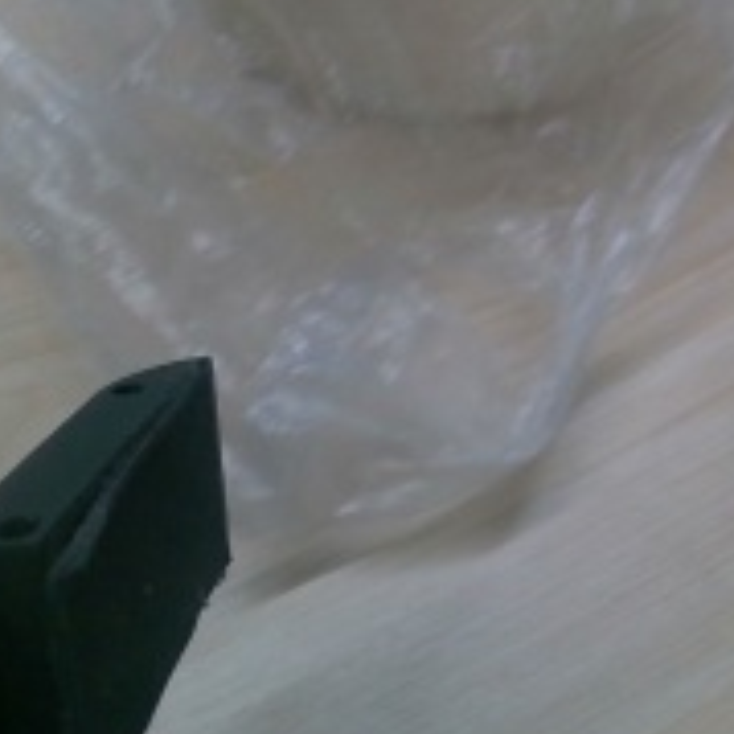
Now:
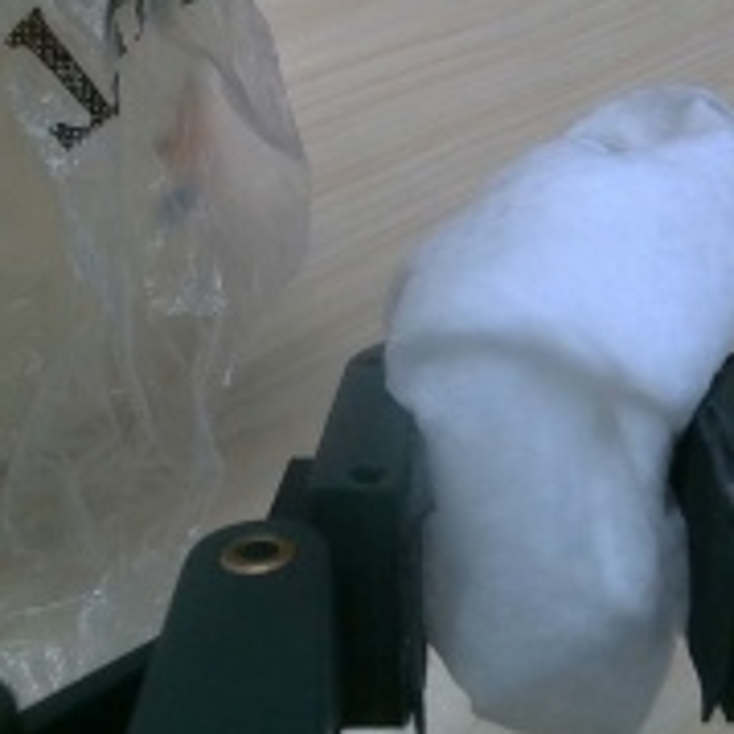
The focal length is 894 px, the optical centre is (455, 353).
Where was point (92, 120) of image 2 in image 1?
out of view
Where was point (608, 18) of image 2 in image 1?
out of view
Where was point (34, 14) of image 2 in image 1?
out of view
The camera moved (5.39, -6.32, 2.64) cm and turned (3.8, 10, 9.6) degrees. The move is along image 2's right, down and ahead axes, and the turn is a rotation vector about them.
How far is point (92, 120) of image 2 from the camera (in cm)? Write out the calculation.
In image 1: out of view, so can't triangulate
Depth ≈ 13.0 cm
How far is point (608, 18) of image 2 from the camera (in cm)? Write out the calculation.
In image 1: out of view, so can't triangulate
Depth ≈ 37.3 cm
